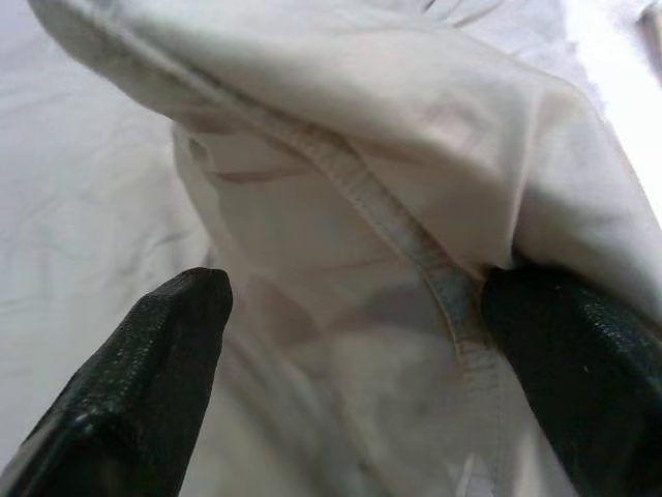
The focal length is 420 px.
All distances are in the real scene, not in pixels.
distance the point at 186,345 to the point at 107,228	16.0 cm
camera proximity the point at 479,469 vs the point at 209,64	the point at 209,64
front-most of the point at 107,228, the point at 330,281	the point at 330,281
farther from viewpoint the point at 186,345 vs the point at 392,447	the point at 392,447
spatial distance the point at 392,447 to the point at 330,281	6.1 cm
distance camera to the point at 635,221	7.2 cm
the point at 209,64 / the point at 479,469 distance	12.6 cm
